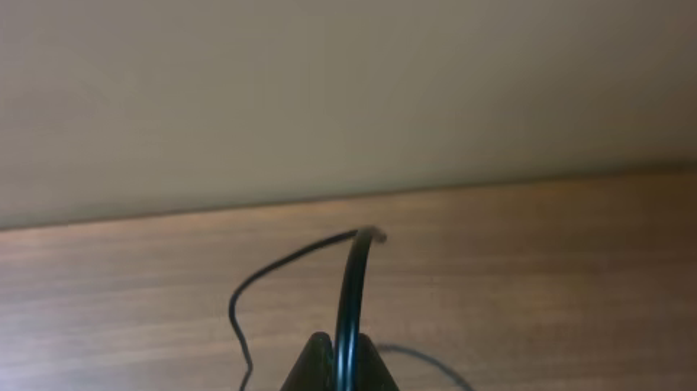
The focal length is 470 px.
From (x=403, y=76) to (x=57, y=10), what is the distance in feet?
1.003

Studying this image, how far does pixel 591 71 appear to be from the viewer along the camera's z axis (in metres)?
0.499

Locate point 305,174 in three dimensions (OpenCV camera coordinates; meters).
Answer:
(-0.053, -0.026, 0.573)

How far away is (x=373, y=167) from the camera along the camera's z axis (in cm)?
57.9

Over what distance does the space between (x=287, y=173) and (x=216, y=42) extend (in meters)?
0.198

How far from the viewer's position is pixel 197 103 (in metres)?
0.459

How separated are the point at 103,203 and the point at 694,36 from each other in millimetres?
681

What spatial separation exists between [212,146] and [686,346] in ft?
1.820

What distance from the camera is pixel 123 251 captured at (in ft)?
1.806

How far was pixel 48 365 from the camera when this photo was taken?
0.473 m

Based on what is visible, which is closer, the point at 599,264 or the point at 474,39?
the point at 474,39

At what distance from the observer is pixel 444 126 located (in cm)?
53.7

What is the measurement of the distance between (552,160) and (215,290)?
1.494 feet

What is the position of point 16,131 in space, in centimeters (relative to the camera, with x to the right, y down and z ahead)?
(-32.8, -6.4, 45.4)

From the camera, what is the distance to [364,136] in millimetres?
533

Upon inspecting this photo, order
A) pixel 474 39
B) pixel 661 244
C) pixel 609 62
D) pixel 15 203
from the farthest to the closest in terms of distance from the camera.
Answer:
pixel 661 244 > pixel 15 203 > pixel 609 62 > pixel 474 39

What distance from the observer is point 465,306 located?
52.6cm

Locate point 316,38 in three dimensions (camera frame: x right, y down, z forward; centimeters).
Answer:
(-2.9, -14.1, 41.7)

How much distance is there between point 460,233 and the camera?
580mm

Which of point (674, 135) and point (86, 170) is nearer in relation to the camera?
point (86, 170)

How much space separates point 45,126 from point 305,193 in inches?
11.55

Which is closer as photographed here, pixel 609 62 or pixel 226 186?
pixel 609 62

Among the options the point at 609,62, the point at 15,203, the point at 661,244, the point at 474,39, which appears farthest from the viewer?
the point at 661,244
